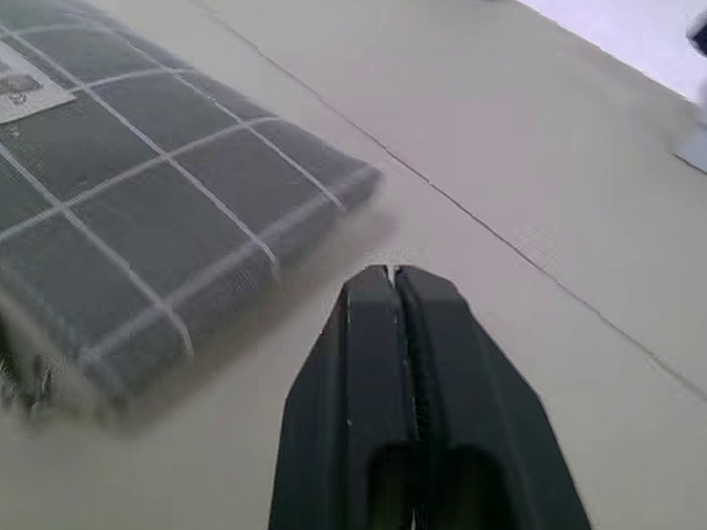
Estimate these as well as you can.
From where this photo was taken, how far away is the spot at 6,75? Answer in a sentence.
From where the picture was taken, the spot at 6,75 is about 0.175 m away.
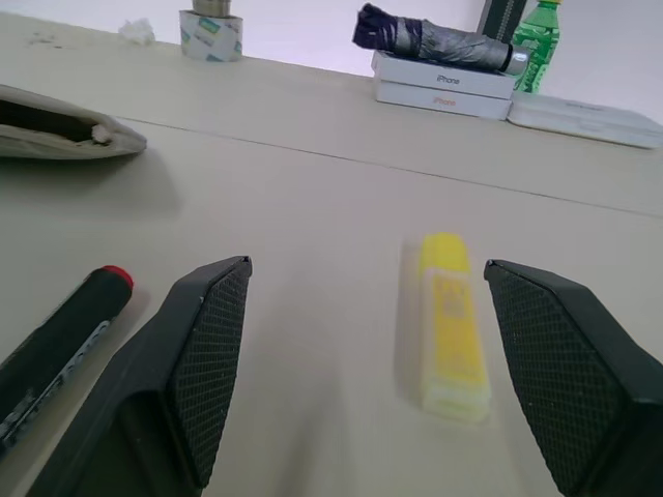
From where this photo was taken, how far away is the spot at 188,443? Answer in a sentence.
From where the picture was taken, the spot at 188,443 is about 0.062 m away.
